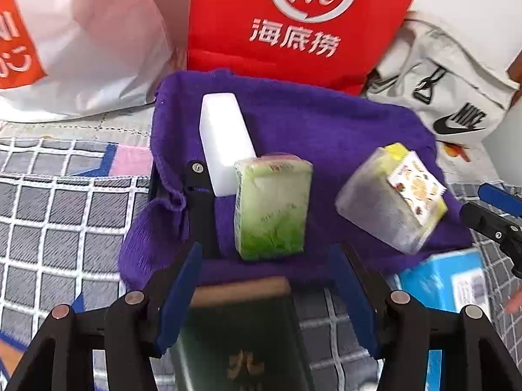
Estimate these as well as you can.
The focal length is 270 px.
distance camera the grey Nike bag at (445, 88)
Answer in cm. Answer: The camera is 30.8 centimeters from the grey Nike bag at (445, 88).
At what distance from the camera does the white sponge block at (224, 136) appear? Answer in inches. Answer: About 8.0 inches from the camera.
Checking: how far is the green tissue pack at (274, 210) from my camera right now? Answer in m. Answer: It's roughly 0.189 meters from the lens.
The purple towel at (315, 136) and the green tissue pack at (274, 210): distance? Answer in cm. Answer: 14.4 centimeters or so.
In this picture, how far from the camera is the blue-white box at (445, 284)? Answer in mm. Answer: Approximately 182 millimeters.
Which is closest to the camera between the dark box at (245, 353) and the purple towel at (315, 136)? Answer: Going with the dark box.
